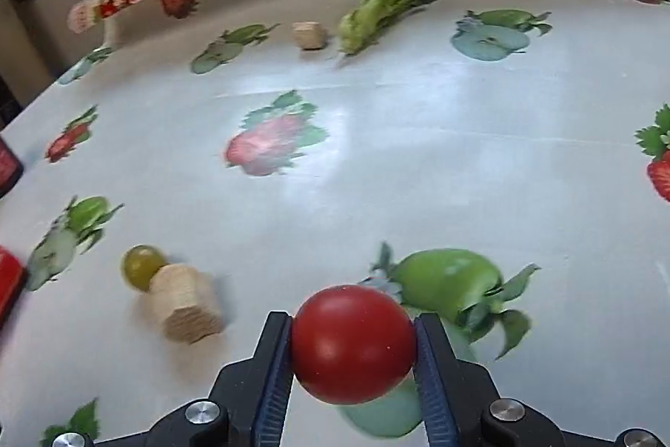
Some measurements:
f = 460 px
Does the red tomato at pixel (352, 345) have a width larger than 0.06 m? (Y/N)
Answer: N
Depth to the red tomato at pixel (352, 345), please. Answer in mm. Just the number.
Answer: 101
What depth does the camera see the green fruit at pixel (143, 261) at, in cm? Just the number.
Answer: 21.8
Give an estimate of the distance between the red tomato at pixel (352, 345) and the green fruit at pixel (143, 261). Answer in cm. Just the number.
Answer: 15.9
